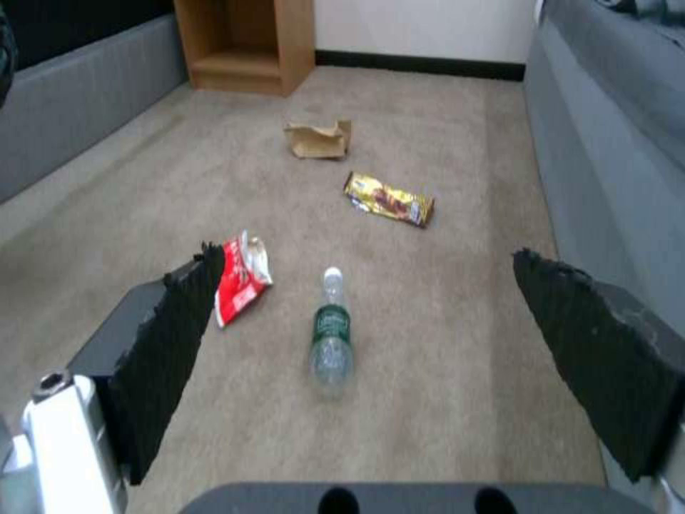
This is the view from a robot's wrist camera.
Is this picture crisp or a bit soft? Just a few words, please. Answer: A bit soft and grainy
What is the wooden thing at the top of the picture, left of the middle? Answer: It's a piece of light brown wooden furniture with an open front, like a small cabinet or shelf.
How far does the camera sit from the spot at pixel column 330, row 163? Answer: Roughly 92.1 cm.
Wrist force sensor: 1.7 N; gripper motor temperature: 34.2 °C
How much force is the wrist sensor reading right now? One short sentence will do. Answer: The wrist force sensor is reading 1.7 N.
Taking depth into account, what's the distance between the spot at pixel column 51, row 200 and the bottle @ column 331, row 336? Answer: Roughly 79.3 cm.
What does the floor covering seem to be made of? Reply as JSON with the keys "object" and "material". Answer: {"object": "floor covering", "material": "carpet fabric"}
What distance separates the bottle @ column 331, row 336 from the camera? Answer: Roughly 47.3 cm.
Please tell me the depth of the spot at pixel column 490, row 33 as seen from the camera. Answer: Roughly 125.2 cm.
